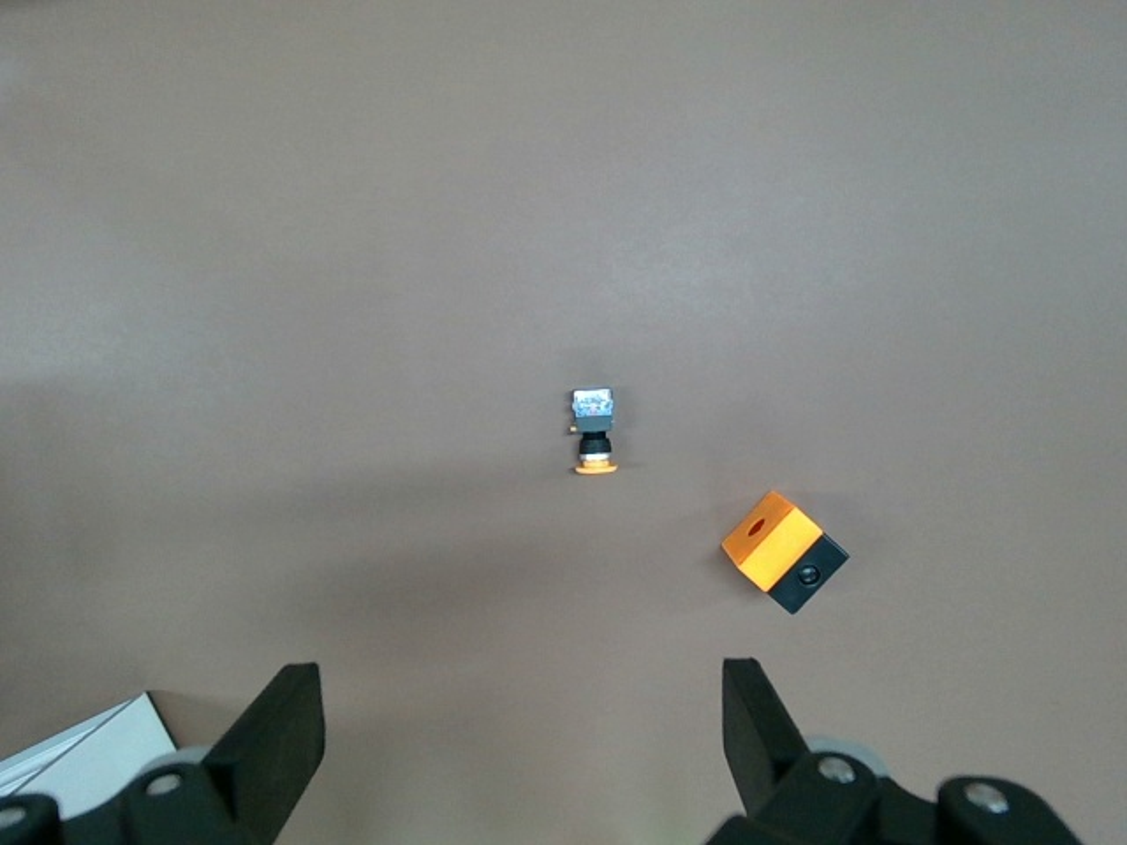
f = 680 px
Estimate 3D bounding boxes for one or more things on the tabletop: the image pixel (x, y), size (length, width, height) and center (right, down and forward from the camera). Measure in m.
- orange and black block: [777, 546], [0.072, 0.071, 0.074], [0.190, 0.110, 0.605] m

